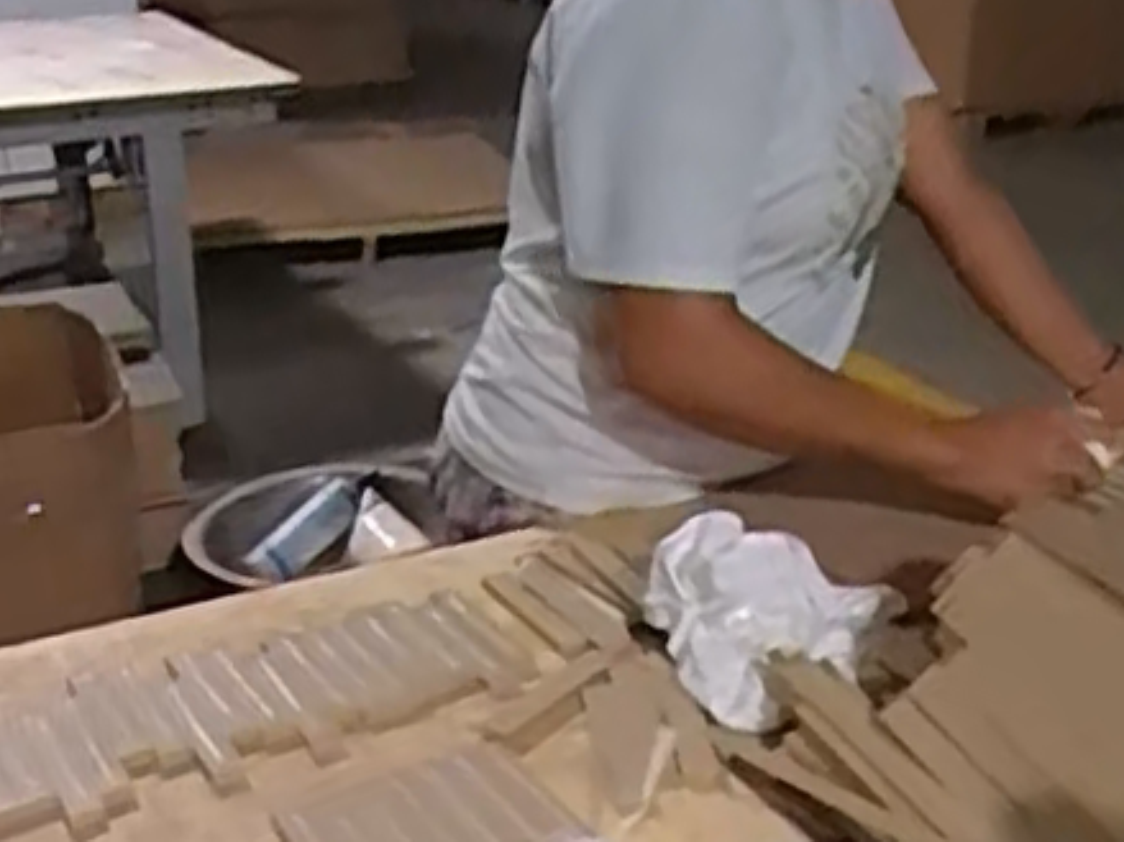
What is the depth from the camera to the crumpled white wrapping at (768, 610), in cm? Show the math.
Opposite edges: (649, 568), (855, 681)
True span across the line of sight ~ 14.3 cm
Span in the image = sqrt((855 - 649)**2 + (681 - 568)**2) = 235 px
Focal length ~ 1550 px
Distance = focal length * true span / span in the image = 1550 * 14.3 / 235 = 94.3 cm
